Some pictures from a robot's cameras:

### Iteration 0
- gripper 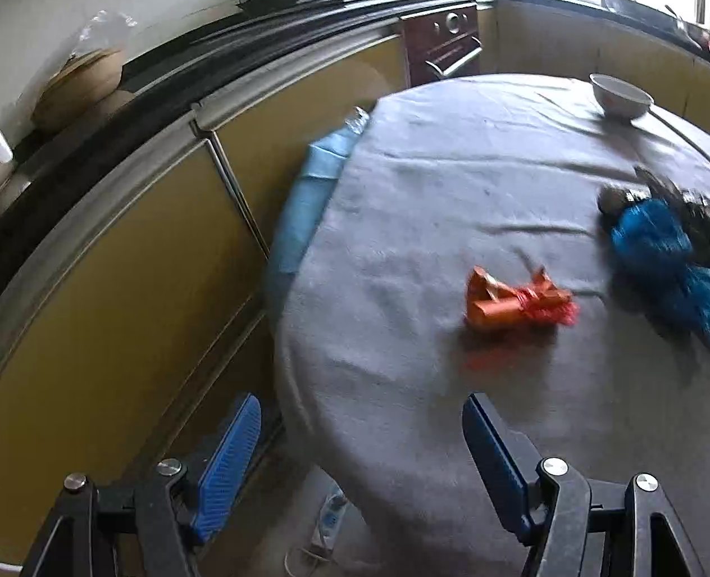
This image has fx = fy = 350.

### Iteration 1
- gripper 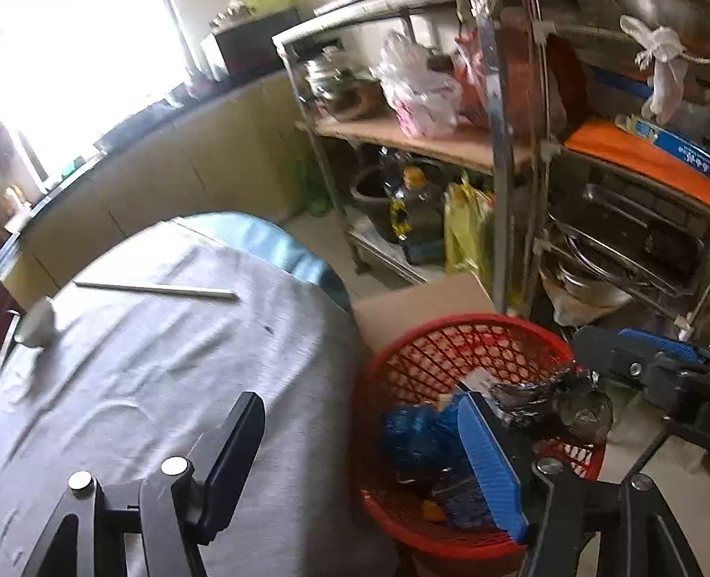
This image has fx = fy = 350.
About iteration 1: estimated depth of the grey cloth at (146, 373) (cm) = 33.8
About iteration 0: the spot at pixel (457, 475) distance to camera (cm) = 16.1
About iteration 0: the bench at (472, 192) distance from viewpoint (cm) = 30.6
